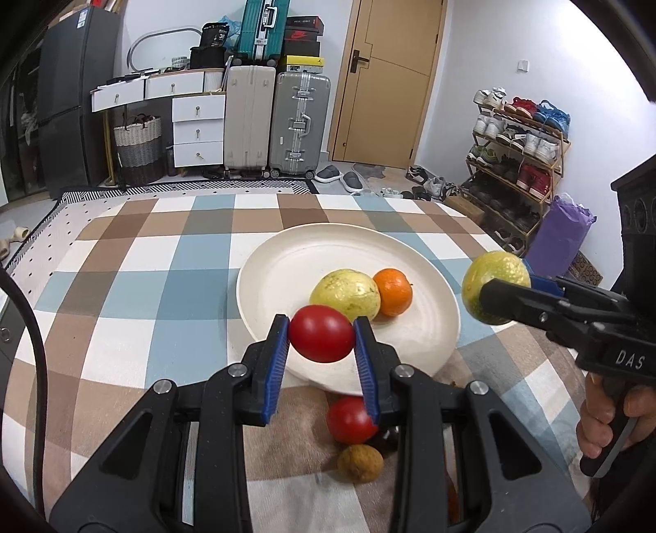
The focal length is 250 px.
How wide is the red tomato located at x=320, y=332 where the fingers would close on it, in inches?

1.2 inches.

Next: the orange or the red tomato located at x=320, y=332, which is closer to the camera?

The red tomato.

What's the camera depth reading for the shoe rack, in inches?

40.4 inches.

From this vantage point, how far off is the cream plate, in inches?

9.2 inches.

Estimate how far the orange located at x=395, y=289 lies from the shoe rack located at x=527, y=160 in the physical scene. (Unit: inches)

60.6 inches.

